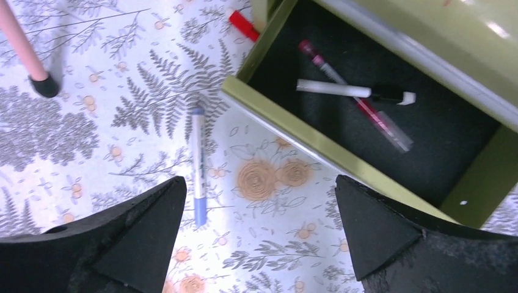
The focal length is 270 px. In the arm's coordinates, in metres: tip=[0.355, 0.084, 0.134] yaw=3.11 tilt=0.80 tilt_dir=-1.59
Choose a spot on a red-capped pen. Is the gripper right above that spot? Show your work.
Red-capped pen: at (238, 21)
Where the gripper would land: (264, 157)
Error right in the picture ≈ -0.023 m
Error up in the picture ≈ 0.134 m
Picture right, in the arm's axes = (cos(yaw), sin(yaw)) = (cos(3.11), sin(3.11)) = (-1.000, 0.032)
Picture up, in the arm's axes = (-sin(yaw), cos(yaw)) = (-0.032, -1.000)
Move = error right × picture right + error up × picture up = -0.023 × (-1.000, 0.032) + 0.134 × (-0.032, -1.000) = (0.019, -0.135) m
Goal = tip + move = (0.355, 0.084) + (0.019, -0.135) = (0.374, -0.051) m
Distance to move = √(0.019² + (-0.135)²) = 0.136 m
Lined up (within 0.02 m)? 0.136 ≥ 0.02, so no
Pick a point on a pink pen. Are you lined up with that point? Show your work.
Pink pen: at (396, 137)
Where the gripper would land: (264, 157)
Error right in the picture ≈ 0.125 m
Error up in the picture ≈ 0.021 m
Picture right, in the arm's axes = (cos(yaw), sin(yaw)) = (cos(3.11), sin(3.11)) = (-1.000, 0.032)
Picture up, in the arm's axes = (-sin(yaw), cos(yaw)) = (-0.032, -1.000)
Move = error right × picture right + error up × picture up = 0.125 × (-1.000, 0.032) + 0.021 × (-0.032, -1.000) = (-0.126, -0.017) m
Goal = tip + move = (0.355, 0.084) + (-0.126, -0.017) = (0.229, 0.067) m
Distance to move = √((-0.126)² + (-0.017)²) = 0.127 m
Lined up (within 0.02 m)? 0.127 ≥ 0.02, so no
